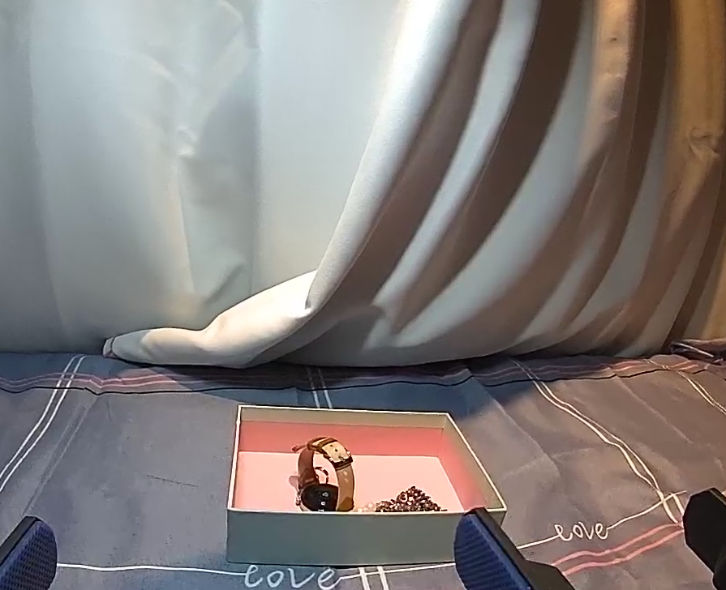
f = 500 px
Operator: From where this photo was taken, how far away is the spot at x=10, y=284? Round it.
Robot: 49 centimeters
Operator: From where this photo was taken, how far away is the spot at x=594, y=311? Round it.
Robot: 69 centimeters
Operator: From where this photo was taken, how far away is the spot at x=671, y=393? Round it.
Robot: 64 centimeters
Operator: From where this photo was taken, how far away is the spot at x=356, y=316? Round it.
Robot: 54 centimeters
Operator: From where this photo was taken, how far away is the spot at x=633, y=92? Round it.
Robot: 56 centimeters
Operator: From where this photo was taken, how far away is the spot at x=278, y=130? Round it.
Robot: 47 centimeters
